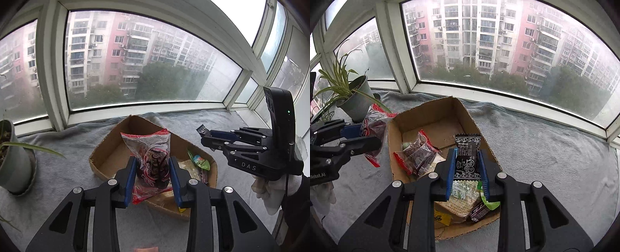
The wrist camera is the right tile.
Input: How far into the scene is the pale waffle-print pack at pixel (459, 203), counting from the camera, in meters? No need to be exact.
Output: Approximately 0.16 m.
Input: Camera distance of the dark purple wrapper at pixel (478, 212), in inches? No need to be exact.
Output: Estimated at 6 in.
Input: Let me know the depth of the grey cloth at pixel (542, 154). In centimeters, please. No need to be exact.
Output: 24 cm.
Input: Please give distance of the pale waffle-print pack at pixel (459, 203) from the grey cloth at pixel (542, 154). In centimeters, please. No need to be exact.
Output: Somewhere around 22 cm.
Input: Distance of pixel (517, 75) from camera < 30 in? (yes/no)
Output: yes
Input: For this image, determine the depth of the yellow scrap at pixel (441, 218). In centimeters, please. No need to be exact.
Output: Somewhere near 16 cm.
